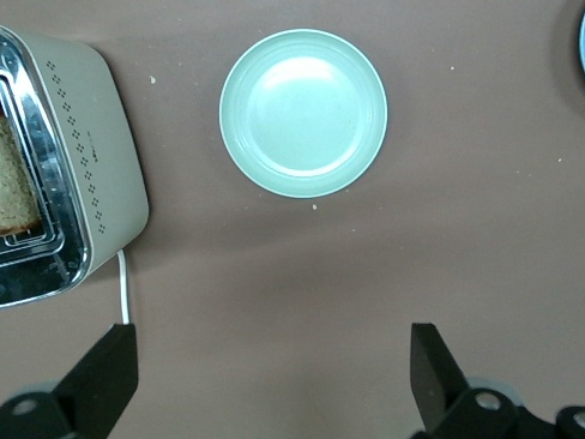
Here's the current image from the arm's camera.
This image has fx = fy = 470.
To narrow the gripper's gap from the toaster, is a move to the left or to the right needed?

left

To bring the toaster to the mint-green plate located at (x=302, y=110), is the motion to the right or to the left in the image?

right

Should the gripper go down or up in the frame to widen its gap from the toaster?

down

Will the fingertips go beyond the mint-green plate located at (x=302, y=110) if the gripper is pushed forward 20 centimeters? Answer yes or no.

no

